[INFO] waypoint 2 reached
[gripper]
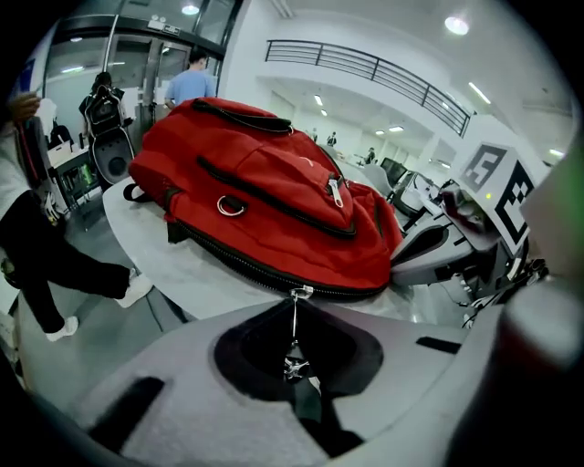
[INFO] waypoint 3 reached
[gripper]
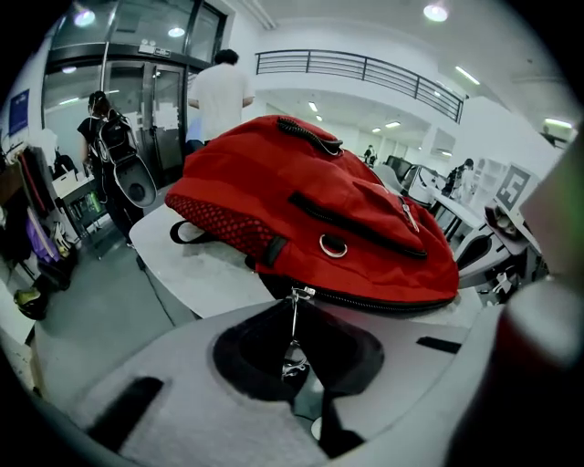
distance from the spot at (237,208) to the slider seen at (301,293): 4 inches
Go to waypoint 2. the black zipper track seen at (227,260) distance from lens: 5 inches
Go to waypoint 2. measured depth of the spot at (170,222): 5 inches
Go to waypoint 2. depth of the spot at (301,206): 6 inches
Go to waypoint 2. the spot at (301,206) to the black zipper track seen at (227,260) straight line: 4 inches
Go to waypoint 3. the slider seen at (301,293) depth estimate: 5 inches
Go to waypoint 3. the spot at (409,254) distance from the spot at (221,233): 9 inches
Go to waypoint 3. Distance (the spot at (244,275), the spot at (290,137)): 6 inches
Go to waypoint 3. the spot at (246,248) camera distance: 5 inches
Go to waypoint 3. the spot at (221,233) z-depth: 5 inches
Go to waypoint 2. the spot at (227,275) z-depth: 5 inches
